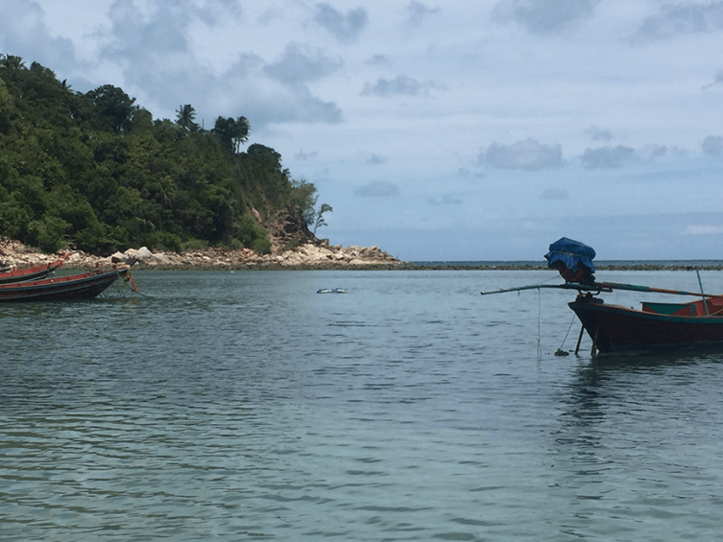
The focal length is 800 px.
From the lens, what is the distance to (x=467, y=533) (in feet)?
30.8

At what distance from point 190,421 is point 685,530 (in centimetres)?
961

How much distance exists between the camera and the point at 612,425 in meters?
16.1

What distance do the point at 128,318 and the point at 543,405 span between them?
96.8ft

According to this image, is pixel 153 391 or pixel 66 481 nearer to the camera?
pixel 66 481

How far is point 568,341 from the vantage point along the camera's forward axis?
112 feet

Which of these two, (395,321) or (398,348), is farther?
(395,321)

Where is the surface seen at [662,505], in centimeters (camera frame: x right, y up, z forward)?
(394, -307, 1058)

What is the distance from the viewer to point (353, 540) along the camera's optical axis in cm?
911

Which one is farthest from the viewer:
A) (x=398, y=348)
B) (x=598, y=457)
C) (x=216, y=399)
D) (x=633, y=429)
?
(x=398, y=348)

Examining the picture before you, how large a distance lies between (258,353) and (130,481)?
16875mm

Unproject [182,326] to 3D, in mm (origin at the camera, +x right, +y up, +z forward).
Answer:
(-8644, -2698, 38548)

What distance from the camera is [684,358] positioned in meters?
27.0

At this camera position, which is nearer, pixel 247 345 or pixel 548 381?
pixel 548 381

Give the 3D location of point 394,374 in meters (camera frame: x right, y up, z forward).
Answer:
(0.94, -2.99, 23.12)

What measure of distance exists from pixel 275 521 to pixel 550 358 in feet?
63.8

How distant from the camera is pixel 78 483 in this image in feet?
36.8

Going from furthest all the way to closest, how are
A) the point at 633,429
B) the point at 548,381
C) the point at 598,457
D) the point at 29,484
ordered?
the point at 548,381 → the point at 633,429 → the point at 598,457 → the point at 29,484

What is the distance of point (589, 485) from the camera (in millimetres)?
11576

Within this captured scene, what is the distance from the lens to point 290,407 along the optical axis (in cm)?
1775

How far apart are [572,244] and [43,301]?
38890 mm

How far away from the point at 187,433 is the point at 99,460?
2453 mm

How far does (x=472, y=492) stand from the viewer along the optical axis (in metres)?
11.1
